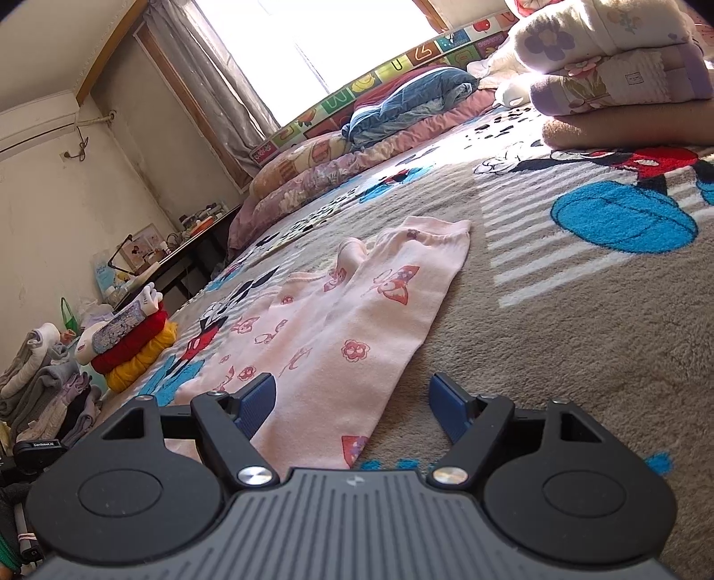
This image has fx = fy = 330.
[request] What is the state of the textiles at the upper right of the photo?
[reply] Folded and stacked
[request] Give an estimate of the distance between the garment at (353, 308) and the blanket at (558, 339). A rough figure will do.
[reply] 12 cm
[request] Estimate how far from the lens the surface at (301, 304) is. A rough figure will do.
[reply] 33 cm
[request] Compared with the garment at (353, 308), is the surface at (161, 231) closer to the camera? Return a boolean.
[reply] False
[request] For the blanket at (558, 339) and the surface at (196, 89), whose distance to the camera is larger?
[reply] The surface at (196, 89)
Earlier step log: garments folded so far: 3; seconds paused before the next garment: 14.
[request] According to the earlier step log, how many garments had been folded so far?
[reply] 3 garments
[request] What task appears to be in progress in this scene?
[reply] Laundry appears to be being folded and sorted into stacks on a bed.
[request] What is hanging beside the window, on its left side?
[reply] A grey curtain
